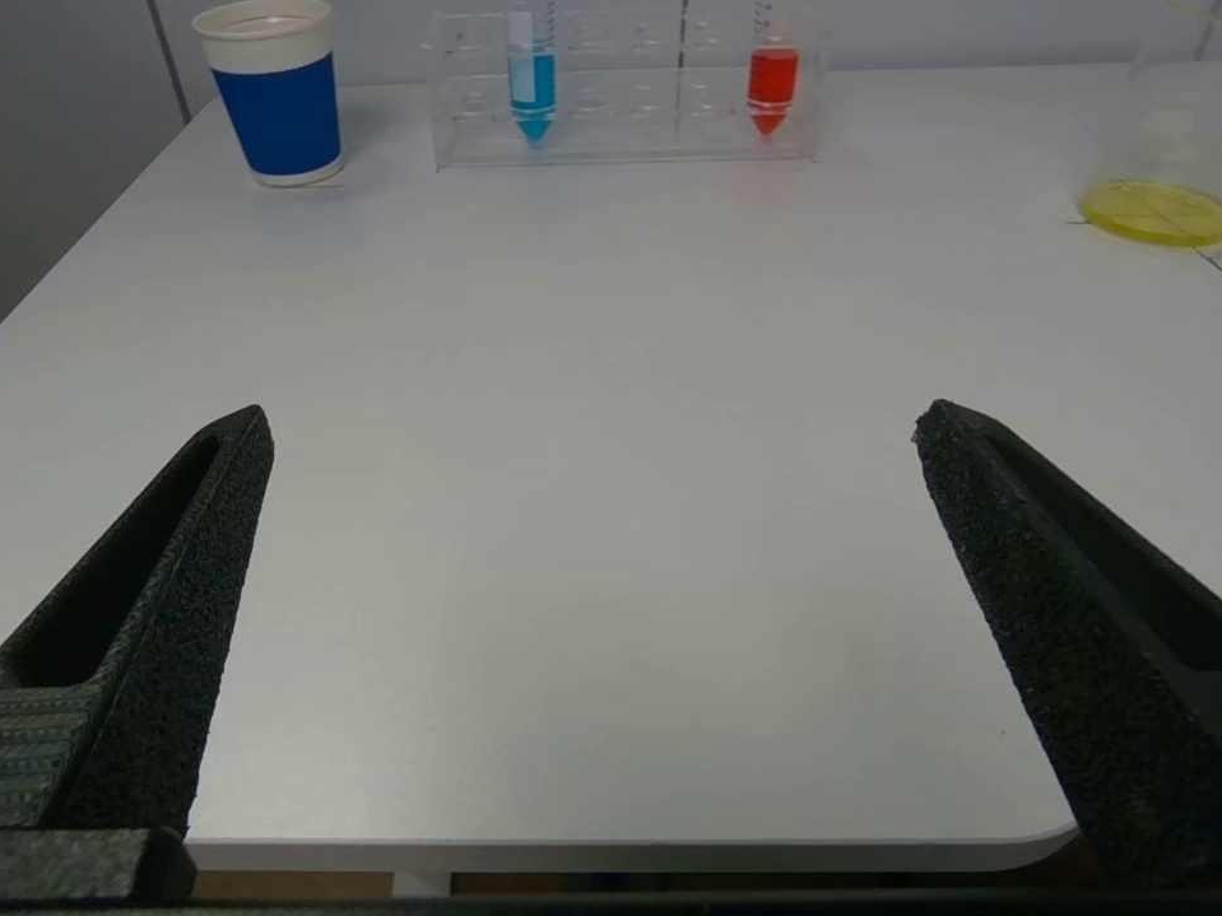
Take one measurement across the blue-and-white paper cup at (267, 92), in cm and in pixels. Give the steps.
Physical size ≈ 6.5 cm
Endpoints: (222, 96), (335, 88)
Size in pixels = sqrt((335 - 222)^2 + (96 - 88)^2) = 113 px
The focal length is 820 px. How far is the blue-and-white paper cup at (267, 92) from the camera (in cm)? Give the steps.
Depth = focal length * physical size / size in pixels = 820 * 6.5 / 113 = 47.2 cm
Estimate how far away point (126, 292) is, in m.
0.430
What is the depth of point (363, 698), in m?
0.245
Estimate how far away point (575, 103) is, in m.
0.558
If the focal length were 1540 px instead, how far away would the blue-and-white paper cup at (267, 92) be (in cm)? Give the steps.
Depth = focal length * physical size / size in pixels = 1540 * 6.5 / 113 = 88.6 cm
